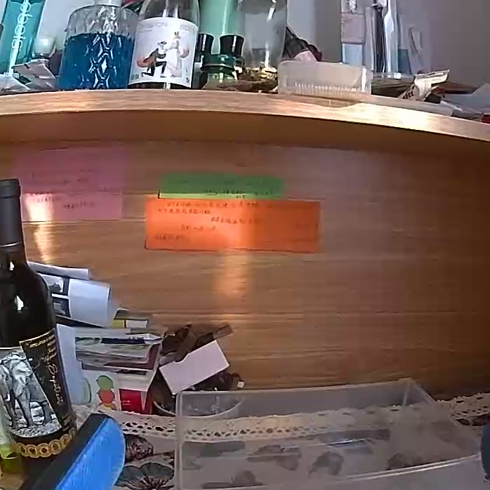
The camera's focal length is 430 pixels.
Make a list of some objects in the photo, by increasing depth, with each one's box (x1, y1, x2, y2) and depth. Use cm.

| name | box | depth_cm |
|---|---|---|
| clear plastic box | [277, 60, 372, 98] | 25.8 |
| orange sticky note | [146, 197, 320, 253] | 48.9 |

